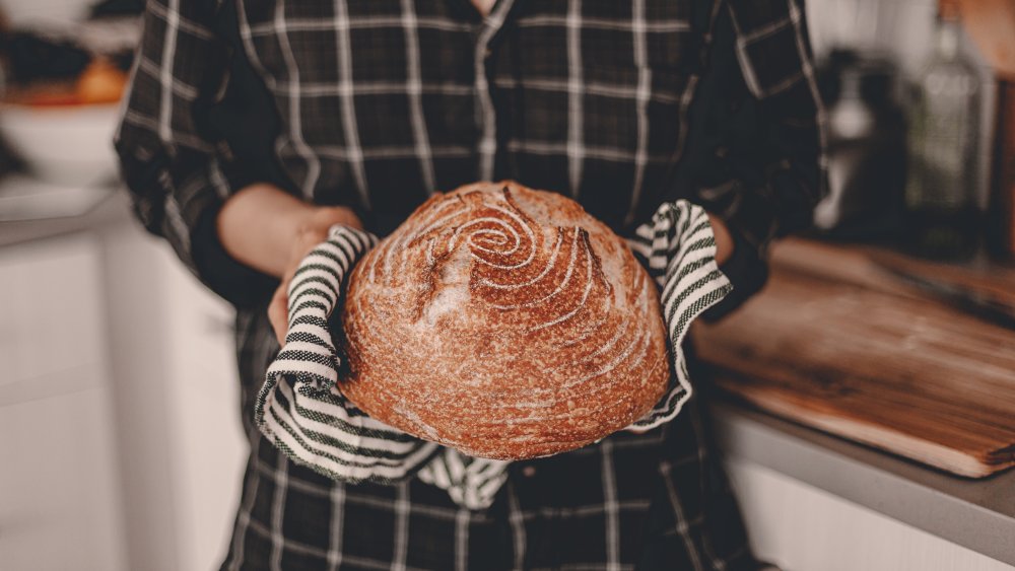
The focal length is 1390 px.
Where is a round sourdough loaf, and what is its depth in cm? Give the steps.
Position in the image: (504, 326)
Endpoints: (343, 310), (663, 341)
Size in pixels = √((663 - 343)² + (341 - 310)²) = 321 px
Actual size ≈ 22.1 cm
Depth = focal length · actual size / size in pixels = 1390 · 22.1 / 321 = 95.7 cm
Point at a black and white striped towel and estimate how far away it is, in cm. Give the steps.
Position in the image: (397, 452)
Endpoints: (259, 424), (726, 278)
Size in pixels = √((726 - 259)² + (424 - 278)²) = 489 px
Actual size ≈ 35.3 cm
Depth = focal length · actual size / size in pixels = 1390 · 35.3 / 489 = 100.3 cm
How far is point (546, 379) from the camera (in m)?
0.945
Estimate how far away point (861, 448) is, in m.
1.162
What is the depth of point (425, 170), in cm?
116.6
